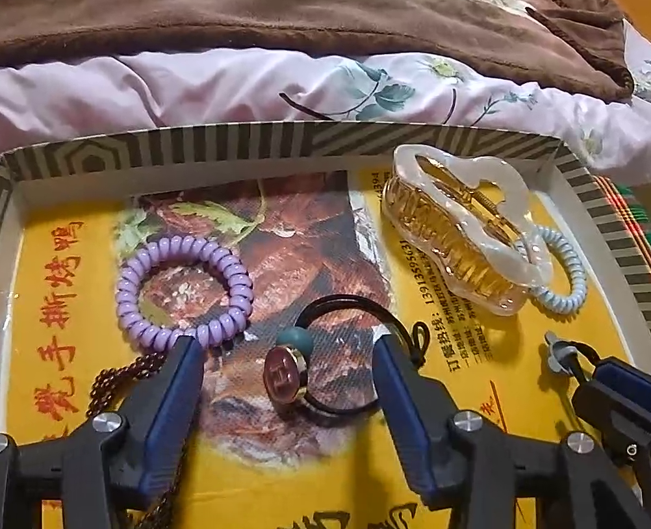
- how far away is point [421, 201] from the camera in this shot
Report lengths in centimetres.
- 17.1 centimetres.
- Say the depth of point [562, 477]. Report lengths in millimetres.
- 62 millimetres.
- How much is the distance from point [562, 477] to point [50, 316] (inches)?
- 6.9 inches.
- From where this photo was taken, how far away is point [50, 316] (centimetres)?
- 13.4 centimetres.
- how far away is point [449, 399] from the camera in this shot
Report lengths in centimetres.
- 9.1 centimetres.
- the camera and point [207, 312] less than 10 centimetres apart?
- No.
